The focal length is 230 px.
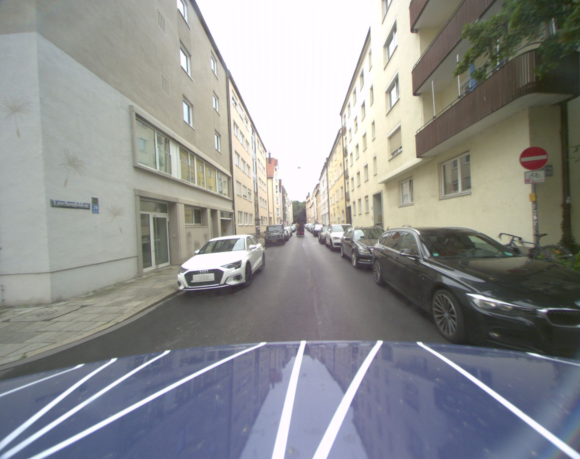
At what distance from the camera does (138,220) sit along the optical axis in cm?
816

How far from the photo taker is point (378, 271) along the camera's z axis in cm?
530

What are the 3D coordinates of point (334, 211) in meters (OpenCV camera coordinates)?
(8.15, -3.36, 40.83)

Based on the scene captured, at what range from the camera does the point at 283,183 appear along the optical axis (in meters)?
75.9

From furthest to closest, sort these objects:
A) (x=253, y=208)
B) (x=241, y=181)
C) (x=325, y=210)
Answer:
(x=325, y=210), (x=253, y=208), (x=241, y=181)

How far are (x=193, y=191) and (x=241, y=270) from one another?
8.19m

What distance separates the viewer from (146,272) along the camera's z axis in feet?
29.8

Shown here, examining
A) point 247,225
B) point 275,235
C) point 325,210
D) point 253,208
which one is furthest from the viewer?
point 325,210

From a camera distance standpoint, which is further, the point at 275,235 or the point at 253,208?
the point at 253,208

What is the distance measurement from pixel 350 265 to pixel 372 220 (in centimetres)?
1068

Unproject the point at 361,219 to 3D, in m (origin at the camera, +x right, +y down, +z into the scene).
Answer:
(7.20, -1.04, 22.28)

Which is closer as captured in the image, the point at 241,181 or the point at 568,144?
the point at 568,144

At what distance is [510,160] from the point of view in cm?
594

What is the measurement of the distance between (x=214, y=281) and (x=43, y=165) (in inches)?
182

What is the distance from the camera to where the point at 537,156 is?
5106 mm

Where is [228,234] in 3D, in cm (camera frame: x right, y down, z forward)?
(-498, 40, 1900)

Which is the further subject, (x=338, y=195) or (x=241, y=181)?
(x=338, y=195)

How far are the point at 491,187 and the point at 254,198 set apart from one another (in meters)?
24.0

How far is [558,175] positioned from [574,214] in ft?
3.50

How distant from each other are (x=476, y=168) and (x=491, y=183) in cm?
81

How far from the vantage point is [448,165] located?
28.9 ft

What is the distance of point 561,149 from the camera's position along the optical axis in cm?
528

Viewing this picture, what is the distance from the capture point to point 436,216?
9595mm
